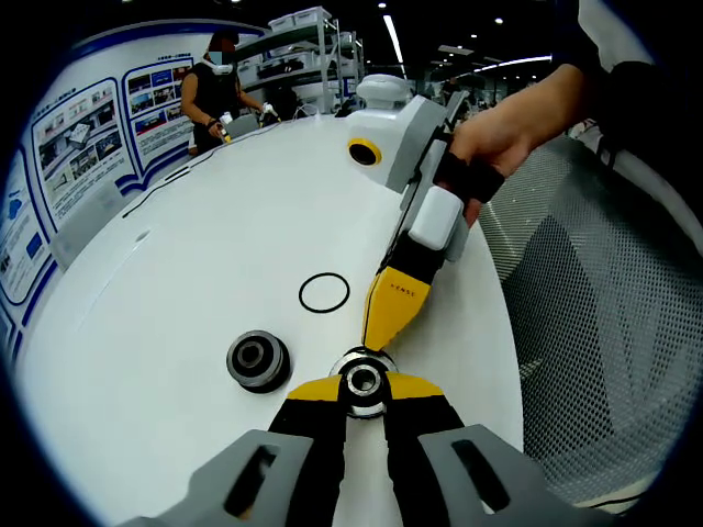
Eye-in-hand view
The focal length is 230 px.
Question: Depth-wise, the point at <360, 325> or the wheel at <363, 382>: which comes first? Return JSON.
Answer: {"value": "wheel at <363, 382>"}

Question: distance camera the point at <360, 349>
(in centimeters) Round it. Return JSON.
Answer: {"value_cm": 14}

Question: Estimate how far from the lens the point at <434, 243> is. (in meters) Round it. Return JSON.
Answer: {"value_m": 0.11}

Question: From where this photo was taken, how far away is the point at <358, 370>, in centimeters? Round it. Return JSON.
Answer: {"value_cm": 13}

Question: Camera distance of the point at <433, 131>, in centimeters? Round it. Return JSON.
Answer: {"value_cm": 13}

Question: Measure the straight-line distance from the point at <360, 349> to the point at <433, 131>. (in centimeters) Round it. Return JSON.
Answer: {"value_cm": 15}

